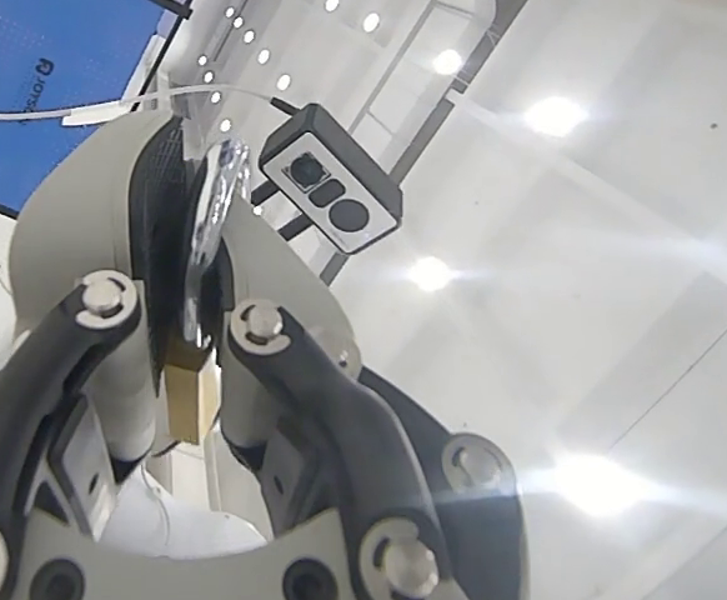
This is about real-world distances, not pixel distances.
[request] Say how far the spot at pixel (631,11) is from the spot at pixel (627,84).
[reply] My estimate is 0.80 metres.
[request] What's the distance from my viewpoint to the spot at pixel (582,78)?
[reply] The depth is 7.01 metres.
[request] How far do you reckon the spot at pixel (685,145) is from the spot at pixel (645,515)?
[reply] Somewhere around 3.46 metres.
